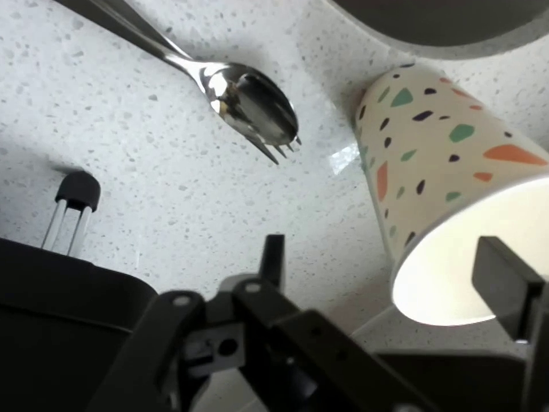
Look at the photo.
Q1. What distance separates pixel column 406, row 329 from pixel column 48, row 368?
a) 29 cm
b) 19 cm
A1. a

Q2. What distance separates pixel column 7, row 209 from pixel column 521, row 145?
a) 26 cm
b) 8 cm
c) 4 cm
d) 14 cm
A2. a

Q3. What distance separates pixel column 359, row 163 from pixel column 92, row 72?
a) 39 cm
b) 25 cm
c) 15 cm
d) 10 cm
A3. c

Q4. Along the viewing direction, how far away is pixel column 48, row 368?
a) 8 cm
b) 16 cm
A4. b

